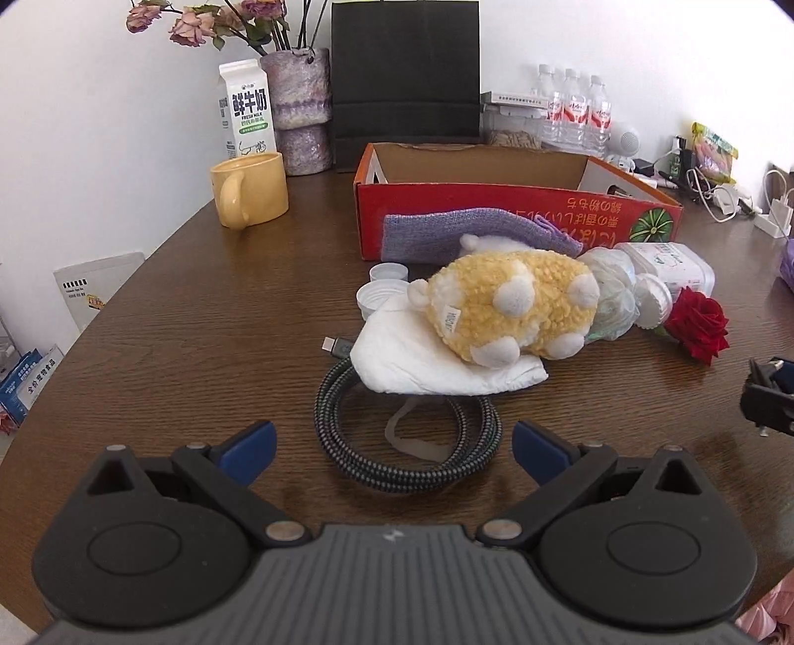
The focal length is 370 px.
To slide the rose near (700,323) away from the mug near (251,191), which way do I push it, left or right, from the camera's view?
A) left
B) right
B)
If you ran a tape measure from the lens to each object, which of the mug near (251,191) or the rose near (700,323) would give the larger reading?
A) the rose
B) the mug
B)
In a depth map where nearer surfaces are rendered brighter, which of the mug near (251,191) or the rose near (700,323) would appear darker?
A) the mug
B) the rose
A)
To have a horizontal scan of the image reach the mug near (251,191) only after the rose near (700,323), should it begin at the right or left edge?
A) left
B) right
B)
